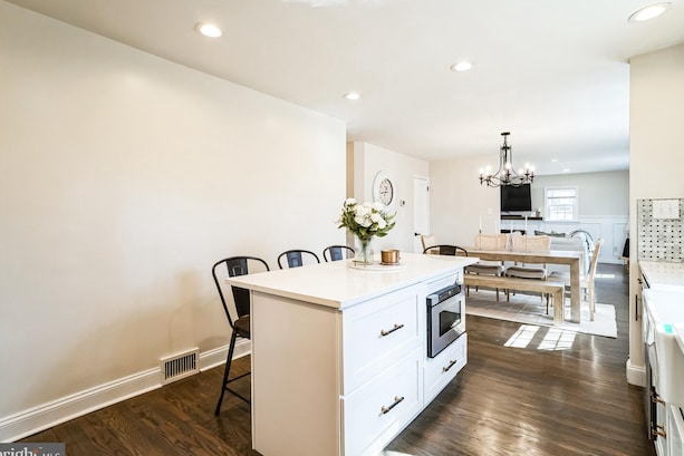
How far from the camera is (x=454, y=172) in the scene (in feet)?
23.4

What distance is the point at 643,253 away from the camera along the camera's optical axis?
8.00 ft

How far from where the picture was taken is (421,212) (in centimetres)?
711

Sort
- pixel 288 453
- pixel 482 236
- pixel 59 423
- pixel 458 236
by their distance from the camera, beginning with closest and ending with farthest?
pixel 288 453
pixel 59 423
pixel 482 236
pixel 458 236

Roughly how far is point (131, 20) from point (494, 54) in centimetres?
244

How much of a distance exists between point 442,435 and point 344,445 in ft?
2.53

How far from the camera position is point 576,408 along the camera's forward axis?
213 centimetres

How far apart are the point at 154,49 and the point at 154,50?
0.02 m

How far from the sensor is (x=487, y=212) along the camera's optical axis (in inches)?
266

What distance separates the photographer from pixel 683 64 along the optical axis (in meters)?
2.32

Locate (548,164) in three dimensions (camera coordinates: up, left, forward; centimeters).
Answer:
(148, -483, 789)

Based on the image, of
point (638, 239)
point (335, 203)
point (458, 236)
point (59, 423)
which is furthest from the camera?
point (458, 236)

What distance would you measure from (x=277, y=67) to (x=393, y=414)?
257 centimetres

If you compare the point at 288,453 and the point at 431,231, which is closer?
the point at 288,453

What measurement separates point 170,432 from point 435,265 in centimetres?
191

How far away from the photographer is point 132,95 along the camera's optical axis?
2399 millimetres

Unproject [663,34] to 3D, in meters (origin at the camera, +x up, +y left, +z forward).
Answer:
(1.27, -2.10, 2.20)

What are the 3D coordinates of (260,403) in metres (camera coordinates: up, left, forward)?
(-0.89, 0.41, 1.71)

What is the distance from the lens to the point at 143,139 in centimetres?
244

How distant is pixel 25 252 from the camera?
1.97m

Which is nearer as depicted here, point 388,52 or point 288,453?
point 288,453

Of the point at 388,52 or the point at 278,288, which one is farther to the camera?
the point at 388,52

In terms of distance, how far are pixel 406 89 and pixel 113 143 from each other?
2.45 meters
